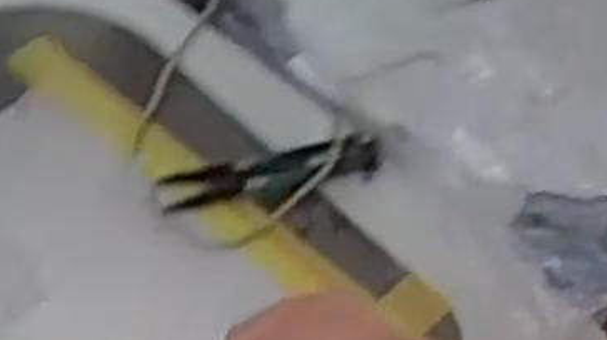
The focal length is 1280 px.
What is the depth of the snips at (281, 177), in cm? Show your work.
Edges: (161, 204), (380, 159)
True size ≈ 10.3 cm
Size in the image = √((380 - 161)² + (204 - 159)²) = 224 px
Depth = focal length × true size / size in the image = 1280 × 10.3 / 224 = 58.9 cm
